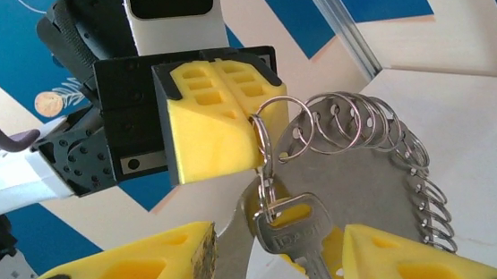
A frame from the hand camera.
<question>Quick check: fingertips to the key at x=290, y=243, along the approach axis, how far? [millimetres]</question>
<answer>roughly 16mm</answer>
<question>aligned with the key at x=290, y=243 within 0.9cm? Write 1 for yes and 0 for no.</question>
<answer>0</answer>
